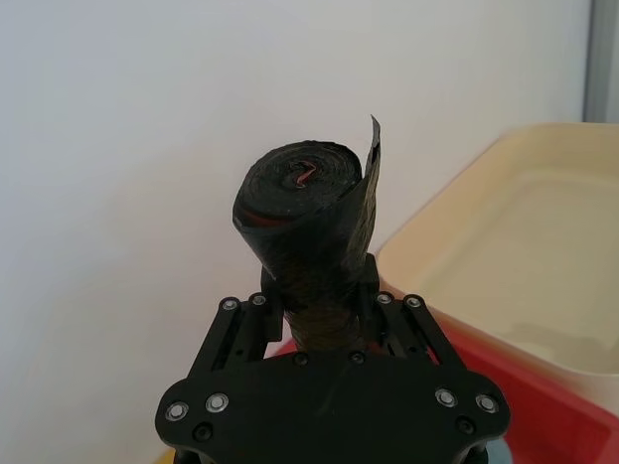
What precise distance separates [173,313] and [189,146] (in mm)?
126

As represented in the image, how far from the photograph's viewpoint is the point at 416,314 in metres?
0.149

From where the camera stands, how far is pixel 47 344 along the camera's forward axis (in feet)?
0.798

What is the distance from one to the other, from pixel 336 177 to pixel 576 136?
21.26 inches

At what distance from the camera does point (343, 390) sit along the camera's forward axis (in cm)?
10.4

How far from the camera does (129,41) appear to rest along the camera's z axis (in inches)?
9.43

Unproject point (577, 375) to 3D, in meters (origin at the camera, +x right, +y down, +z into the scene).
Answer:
(0.182, 0.097, 0.263)

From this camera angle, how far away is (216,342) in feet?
0.461

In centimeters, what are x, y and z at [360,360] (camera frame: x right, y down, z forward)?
(1.5, 3.8, 11.5)

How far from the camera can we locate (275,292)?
0.533 ft

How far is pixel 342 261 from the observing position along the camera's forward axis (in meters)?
0.148

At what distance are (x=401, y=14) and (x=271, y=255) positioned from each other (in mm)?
366

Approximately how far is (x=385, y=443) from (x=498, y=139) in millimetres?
607

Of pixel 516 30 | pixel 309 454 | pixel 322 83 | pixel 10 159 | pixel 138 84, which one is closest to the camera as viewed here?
pixel 309 454

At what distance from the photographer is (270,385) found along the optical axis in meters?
0.108

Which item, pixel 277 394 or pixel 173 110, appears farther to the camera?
pixel 173 110

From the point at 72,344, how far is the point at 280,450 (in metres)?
0.222

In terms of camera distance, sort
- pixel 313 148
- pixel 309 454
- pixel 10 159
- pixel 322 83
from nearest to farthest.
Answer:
pixel 309 454 → pixel 313 148 → pixel 10 159 → pixel 322 83

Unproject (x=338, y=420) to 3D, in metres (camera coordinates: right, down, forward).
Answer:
(0.007, 0.047, 0.096)

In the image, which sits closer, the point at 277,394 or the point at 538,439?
the point at 277,394

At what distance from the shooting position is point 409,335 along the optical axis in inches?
5.54

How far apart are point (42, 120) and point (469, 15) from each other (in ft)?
1.581

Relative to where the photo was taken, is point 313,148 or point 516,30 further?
point 516,30
